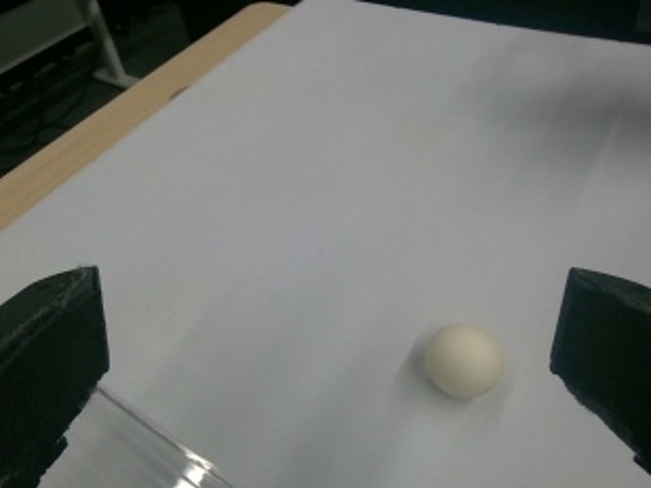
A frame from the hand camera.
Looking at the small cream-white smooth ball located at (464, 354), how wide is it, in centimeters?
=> About 4.0 centimeters.
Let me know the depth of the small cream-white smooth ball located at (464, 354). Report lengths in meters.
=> I'd estimate 0.240 meters.
